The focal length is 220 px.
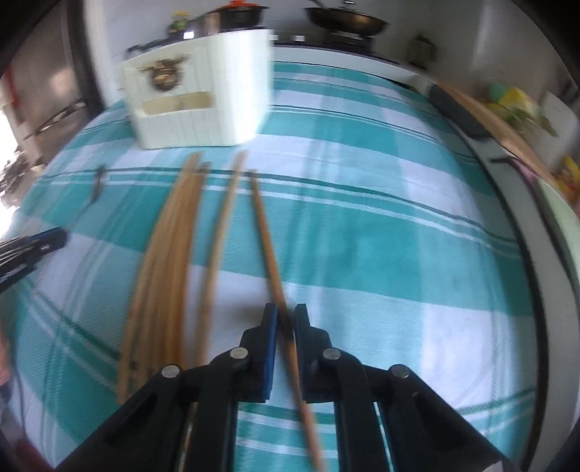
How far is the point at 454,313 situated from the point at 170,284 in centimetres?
19.7

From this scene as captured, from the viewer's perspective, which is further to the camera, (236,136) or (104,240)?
(236,136)

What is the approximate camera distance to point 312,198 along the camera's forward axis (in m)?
0.174

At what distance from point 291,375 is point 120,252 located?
15.5cm

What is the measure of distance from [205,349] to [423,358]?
0.430 ft

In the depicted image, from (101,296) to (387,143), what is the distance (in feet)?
1.081

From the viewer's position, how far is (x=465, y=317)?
0.119 metres

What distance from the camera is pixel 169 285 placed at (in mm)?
128

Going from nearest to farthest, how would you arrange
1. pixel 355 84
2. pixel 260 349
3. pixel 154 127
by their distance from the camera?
pixel 260 349
pixel 154 127
pixel 355 84

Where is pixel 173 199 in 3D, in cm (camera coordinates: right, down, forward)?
(-9.5, -4.4, 16.8)

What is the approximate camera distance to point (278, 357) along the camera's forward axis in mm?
112

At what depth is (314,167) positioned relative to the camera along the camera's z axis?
0.196m

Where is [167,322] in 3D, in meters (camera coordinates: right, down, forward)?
(-0.072, 0.043, 0.116)

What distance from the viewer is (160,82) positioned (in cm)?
14.2

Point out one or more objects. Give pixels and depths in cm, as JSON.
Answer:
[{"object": "ribbed cream holder", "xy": [203, 98], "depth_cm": 16.4}]

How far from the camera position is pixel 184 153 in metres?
0.210

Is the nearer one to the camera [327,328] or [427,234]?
[327,328]

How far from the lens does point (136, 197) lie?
0.573 feet
